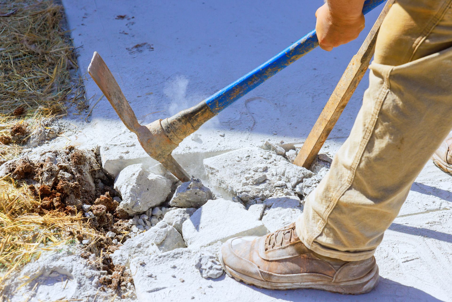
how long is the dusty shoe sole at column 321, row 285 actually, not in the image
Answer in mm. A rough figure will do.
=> 262
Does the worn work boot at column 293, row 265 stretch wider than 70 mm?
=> yes
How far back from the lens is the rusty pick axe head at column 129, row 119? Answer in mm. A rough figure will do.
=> 1033
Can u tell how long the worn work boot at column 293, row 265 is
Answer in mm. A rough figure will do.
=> 278
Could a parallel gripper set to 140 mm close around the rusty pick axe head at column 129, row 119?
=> yes
